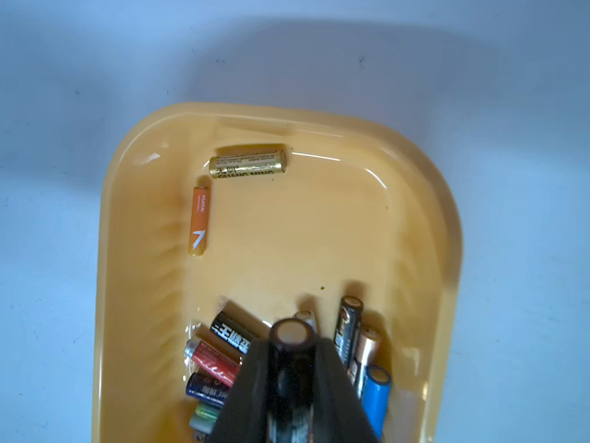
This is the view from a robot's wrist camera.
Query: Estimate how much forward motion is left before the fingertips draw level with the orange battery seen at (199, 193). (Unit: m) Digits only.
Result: 0.107
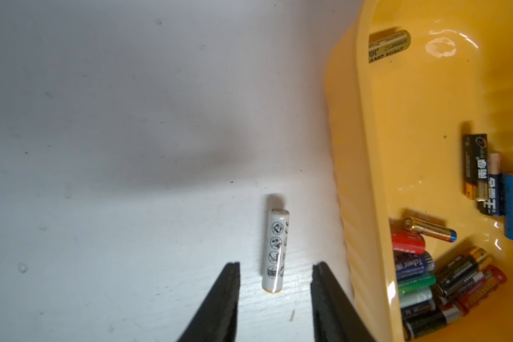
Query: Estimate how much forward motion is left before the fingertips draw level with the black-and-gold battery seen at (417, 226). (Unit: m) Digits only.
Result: 0.060
